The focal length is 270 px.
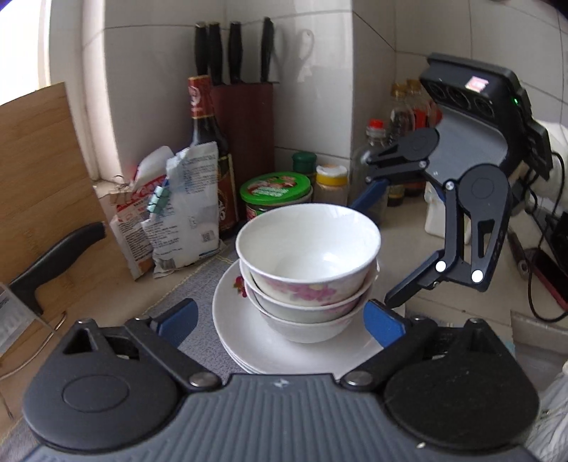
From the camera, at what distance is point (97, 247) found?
0.781ft

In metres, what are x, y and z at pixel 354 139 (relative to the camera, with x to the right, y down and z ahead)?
(0.116, -0.157, 0.388)

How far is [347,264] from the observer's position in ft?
0.728

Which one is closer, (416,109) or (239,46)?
(239,46)

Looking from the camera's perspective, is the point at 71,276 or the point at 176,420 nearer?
the point at 176,420

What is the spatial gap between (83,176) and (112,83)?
0.150 meters

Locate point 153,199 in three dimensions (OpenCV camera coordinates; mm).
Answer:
(-153, -46, 290)

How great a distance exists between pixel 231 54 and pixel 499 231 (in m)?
0.446

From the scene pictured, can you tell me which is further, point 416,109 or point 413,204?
point 413,204

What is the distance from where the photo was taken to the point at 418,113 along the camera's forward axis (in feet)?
1.388

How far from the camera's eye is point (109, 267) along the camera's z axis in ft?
0.831

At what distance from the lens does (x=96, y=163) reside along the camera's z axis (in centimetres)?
36.7

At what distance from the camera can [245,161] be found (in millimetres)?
397

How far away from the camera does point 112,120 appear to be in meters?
0.288

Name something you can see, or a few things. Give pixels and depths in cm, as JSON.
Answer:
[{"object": "knife block", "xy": [245, 120], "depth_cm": 36.9}]

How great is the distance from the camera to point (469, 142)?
15.2 centimetres

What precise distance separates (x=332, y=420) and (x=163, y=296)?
0.999 ft
